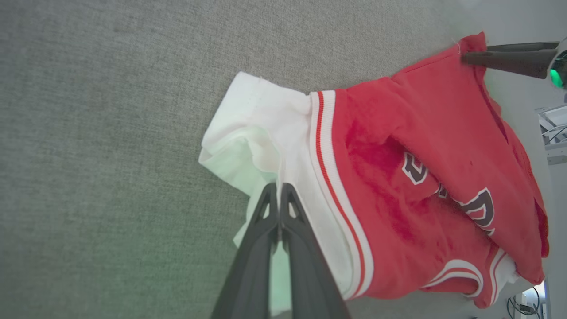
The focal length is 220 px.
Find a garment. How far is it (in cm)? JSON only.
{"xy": [396, 152], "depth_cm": 15.5}
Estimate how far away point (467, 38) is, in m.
0.231
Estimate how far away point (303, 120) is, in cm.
12.8
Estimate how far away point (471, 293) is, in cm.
19.6
